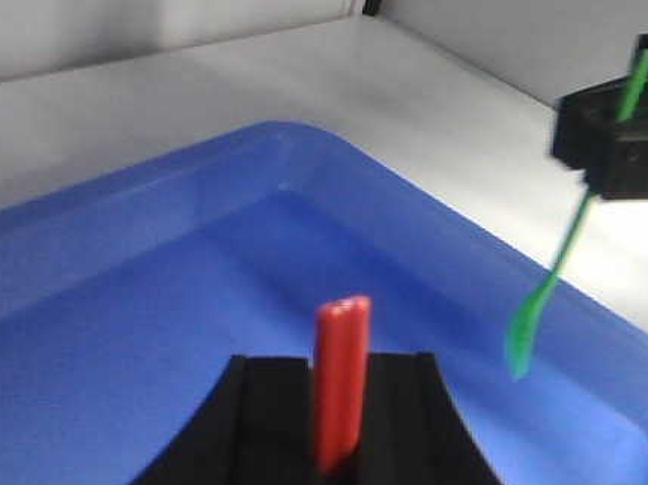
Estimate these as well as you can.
### Depth estimate for pixel (158, 15), please.
48.0 cm

### Depth estimate for pixel (209, 159), please.
34.6 cm

### Depth estimate for pixel (581, 262), please.
42.0 cm

### Depth estimate for pixel (486, 162), please.
48.7 cm

